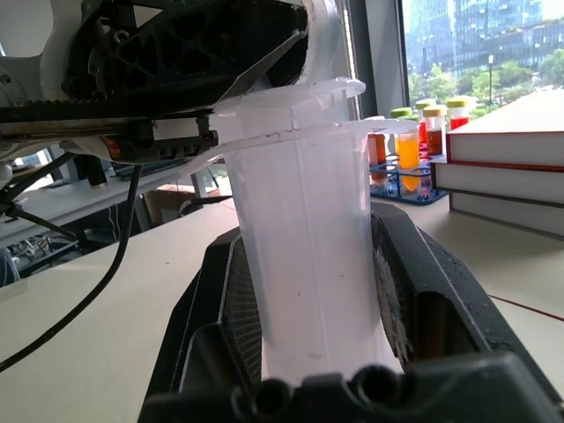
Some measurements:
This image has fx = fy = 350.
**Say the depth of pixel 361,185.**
7.9 cm.

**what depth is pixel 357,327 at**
8.6 cm.

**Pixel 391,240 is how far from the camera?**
7.2 cm.

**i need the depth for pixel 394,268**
7.0 cm.

